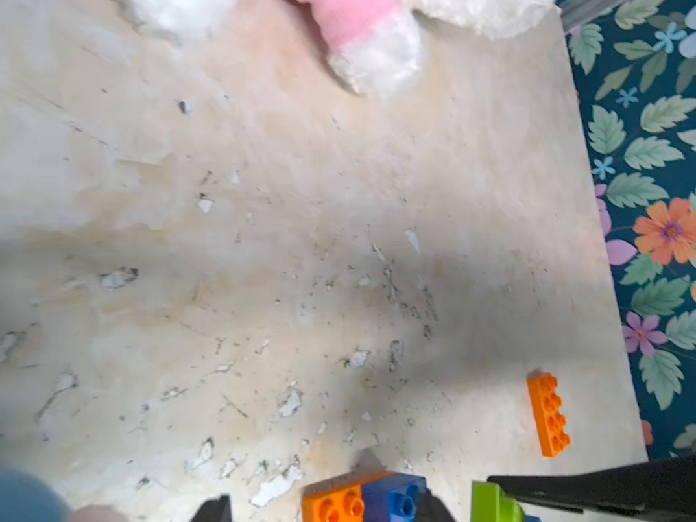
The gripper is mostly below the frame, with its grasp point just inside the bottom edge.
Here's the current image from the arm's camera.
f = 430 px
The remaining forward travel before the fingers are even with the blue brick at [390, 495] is 0.085 m.
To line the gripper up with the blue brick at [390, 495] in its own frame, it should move 0.031 m to the right and 0.104 m down.
